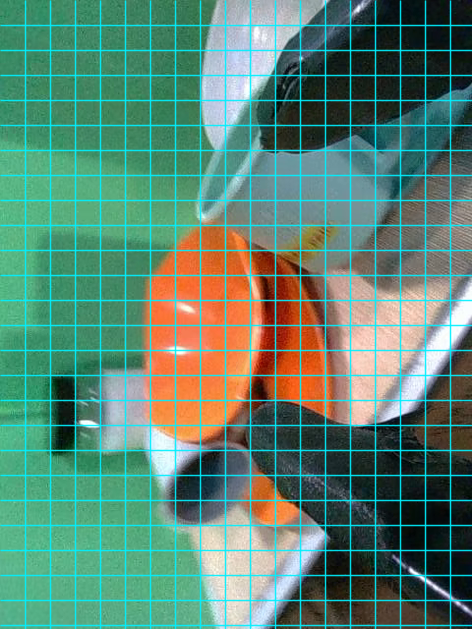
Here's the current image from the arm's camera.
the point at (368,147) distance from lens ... 18.4 centimetres
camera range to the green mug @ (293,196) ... 18.5 centimetres
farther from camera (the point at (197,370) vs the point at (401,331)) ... the point at (197,370)
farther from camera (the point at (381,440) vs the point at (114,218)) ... the point at (114,218)
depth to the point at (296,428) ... 8.4 centimetres
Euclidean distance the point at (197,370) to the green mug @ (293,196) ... 23.6 centimetres
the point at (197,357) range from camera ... 39.4 centimetres
